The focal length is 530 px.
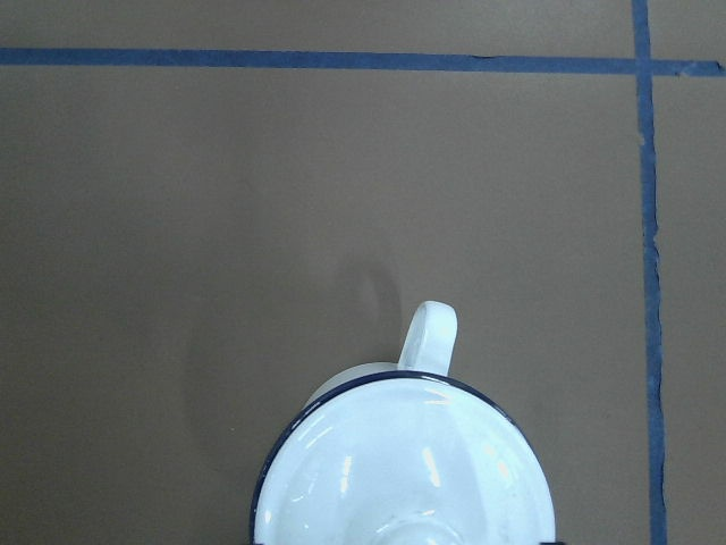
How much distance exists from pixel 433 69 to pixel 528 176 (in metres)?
0.081

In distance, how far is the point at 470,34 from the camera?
0.997 feet

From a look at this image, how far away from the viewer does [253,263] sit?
0.954 ft

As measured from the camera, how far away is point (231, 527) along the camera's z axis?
0.926ft

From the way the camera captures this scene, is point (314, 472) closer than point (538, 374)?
Yes

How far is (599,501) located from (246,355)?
8.32 inches

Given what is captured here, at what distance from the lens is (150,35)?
29.6 cm

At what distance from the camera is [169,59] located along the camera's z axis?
29.5 centimetres

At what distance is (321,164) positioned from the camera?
0.296 metres

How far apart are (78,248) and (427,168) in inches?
7.74

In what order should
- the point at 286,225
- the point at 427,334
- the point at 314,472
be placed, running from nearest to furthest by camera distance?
1. the point at 314,472
2. the point at 427,334
3. the point at 286,225

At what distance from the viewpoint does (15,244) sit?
0.938ft

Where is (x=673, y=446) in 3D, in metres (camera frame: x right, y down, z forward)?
(0.175, 0.096, 0.297)

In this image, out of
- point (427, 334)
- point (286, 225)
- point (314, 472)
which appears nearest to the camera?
point (314, 472)

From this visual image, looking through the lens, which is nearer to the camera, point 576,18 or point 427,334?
point 427,334

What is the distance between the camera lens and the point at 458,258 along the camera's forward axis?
29.6cm

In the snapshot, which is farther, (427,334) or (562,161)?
(562,161)

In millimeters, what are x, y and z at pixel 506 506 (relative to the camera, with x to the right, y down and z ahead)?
(51, 83, 190)

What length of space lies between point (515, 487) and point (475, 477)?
1.6cm

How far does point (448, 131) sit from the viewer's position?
30.0cm

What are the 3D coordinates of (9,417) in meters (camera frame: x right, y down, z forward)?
(-0.189, 0.076, 0.280)

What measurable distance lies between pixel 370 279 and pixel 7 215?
0.201 metres

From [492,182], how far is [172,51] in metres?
0.194
